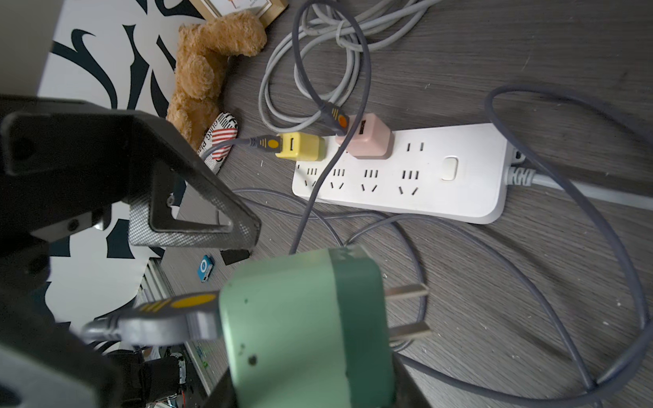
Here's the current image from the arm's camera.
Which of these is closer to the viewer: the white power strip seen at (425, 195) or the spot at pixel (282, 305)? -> spot at pixel (282, 305)
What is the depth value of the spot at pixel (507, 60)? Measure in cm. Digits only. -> 24.6
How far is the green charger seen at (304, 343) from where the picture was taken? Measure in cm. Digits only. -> 6.8
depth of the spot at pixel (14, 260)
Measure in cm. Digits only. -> 9.6
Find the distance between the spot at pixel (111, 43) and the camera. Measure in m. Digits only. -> 0.494
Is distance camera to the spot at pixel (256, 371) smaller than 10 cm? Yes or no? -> yes
